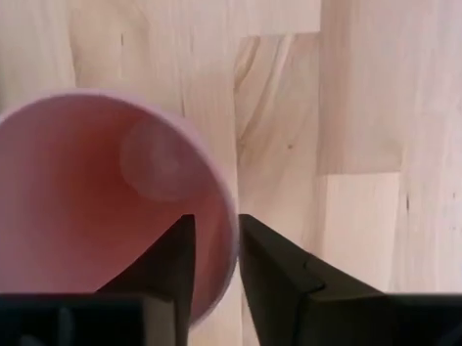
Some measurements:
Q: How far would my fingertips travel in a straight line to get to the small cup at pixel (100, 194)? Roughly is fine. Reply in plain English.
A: Around 76 millimeters, I'd say.
